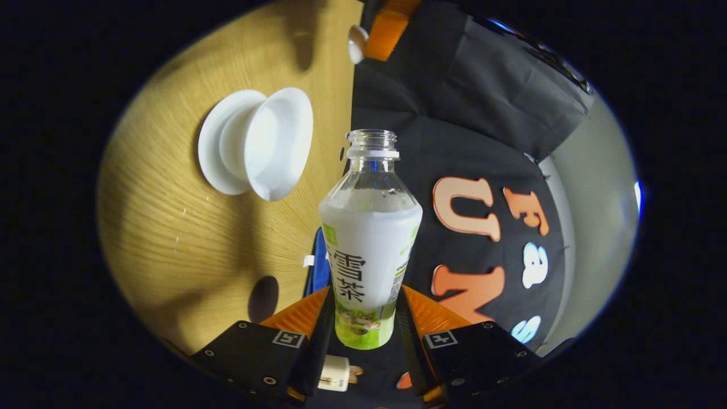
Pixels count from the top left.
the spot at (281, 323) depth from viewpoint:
80 mm
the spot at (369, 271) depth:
90 mm
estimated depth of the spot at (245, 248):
137 mm
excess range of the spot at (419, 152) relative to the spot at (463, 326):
688 mm
